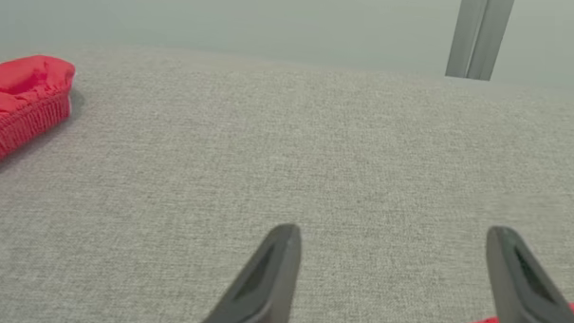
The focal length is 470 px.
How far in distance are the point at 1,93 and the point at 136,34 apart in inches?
19.50

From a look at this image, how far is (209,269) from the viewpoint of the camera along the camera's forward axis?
21.0 centimetres

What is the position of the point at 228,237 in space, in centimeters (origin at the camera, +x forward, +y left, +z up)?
(22.7, 2.8, -3.6)

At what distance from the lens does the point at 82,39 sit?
0.762m

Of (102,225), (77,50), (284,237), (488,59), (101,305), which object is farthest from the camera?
(488,59)

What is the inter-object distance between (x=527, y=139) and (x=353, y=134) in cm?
12.5

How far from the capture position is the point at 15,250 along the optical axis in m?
0.223

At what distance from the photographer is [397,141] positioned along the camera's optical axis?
0.978 feet

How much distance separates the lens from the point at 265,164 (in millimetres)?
274

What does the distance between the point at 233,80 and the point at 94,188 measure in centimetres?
15.4

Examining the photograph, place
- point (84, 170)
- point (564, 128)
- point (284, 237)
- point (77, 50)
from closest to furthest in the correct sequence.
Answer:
point (284, 237), point (84, 170), point (564, 128), point (77, 50)

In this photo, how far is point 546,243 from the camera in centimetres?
21.8

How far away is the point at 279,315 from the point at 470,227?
173mm

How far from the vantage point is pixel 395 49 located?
2.341 ft

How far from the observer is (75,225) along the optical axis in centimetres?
23.5

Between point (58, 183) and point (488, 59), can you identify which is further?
point (488, 59)

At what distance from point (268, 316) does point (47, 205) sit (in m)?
0.201

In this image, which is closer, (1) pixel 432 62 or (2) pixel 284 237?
(2) pixel 284 237

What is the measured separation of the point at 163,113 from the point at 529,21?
0.588 metres

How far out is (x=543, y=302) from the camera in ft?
0.237

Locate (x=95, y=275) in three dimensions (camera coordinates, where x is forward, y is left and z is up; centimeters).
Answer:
(21.0, 8.1, -4.9)

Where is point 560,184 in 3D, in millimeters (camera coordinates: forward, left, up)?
(260, -167, -13)

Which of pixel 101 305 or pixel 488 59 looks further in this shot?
pixel 488 59
